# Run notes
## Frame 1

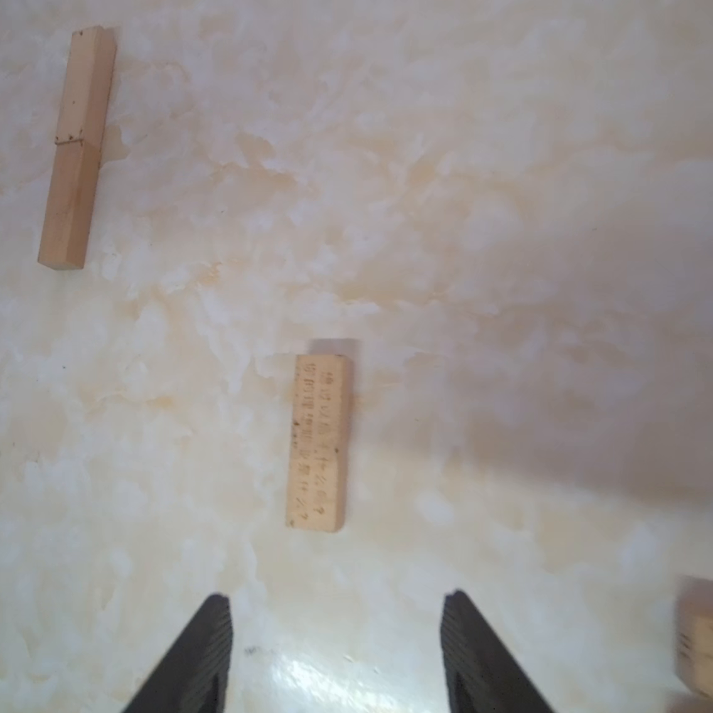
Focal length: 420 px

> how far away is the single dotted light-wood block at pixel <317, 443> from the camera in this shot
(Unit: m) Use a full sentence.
The camera's distance to the single dotted light-wood block at pixel <317, 443> comes out to 0.199 meters.
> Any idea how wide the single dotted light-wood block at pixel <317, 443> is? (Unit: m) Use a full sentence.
The width across the single dotted light-wood block at pixel <317, 443> works out to 0.028 meters.
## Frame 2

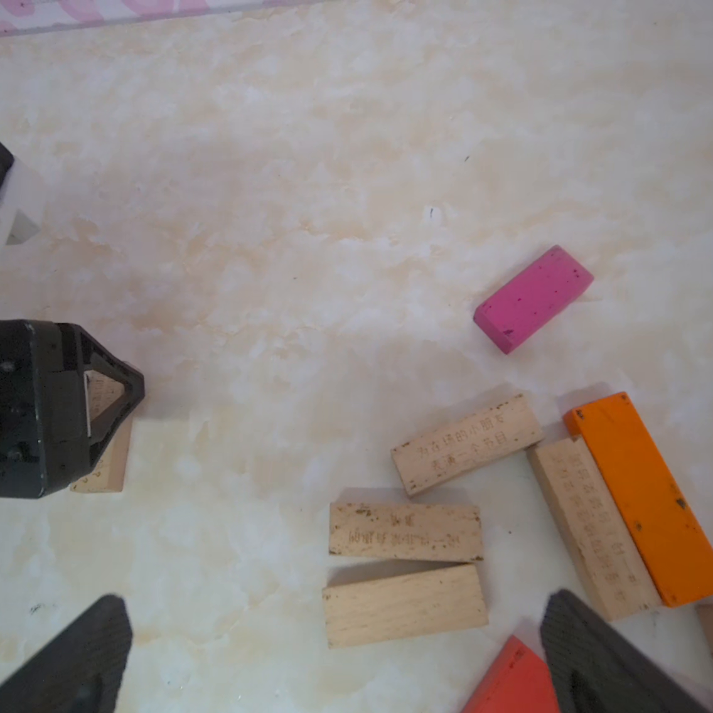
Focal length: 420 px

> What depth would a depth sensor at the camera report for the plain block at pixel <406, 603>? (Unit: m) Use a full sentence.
The plain block at pixel <406, 603> is at a depth of 0.201 meters.
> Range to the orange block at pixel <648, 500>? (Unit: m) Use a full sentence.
Relative to the camera, the orange block at pixel <648, 500> sits at a depth of 0.198 meters.
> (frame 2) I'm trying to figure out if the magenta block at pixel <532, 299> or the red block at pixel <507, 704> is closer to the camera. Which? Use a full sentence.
Between the red block at pixel <507, 704> and the magenta block at pixel <532, 299>, the nearer to the camera turns out to be the red block.
